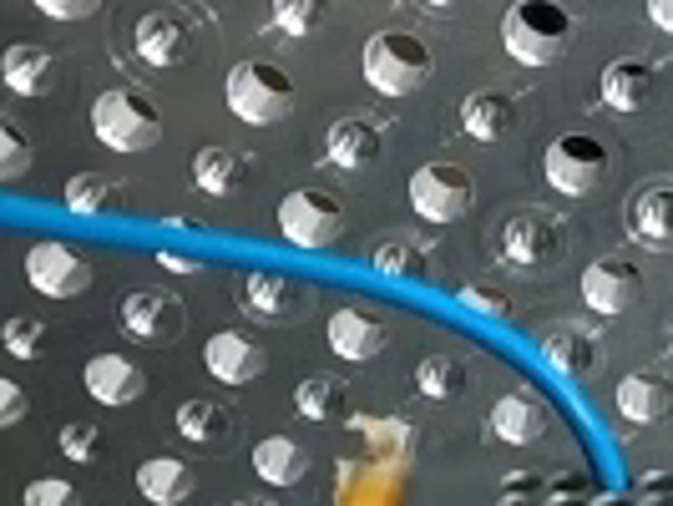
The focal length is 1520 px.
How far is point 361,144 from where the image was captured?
221 millimetres

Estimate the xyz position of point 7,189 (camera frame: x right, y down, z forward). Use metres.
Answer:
(-0.047, -0.009, 0.236)

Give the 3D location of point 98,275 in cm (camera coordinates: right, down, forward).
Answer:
(-3.5, 0.4, 23.9)

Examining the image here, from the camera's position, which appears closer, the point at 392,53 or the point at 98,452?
the point at 392,53

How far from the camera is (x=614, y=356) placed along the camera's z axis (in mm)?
226

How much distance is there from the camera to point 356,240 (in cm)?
22.6

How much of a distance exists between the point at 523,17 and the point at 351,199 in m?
0.038

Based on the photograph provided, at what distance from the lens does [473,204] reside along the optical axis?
21.9 centimetres

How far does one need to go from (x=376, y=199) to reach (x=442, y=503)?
0.349ft

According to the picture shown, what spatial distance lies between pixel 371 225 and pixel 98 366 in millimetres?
53

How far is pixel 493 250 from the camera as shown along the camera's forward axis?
0.222 metres

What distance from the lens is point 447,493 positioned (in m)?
0.121

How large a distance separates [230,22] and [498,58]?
0.037 m

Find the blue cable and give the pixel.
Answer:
[63,220]

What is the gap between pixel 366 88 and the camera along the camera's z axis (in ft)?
0.702

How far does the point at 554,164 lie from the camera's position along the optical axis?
0.213m

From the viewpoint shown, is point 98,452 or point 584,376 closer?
point 584,376
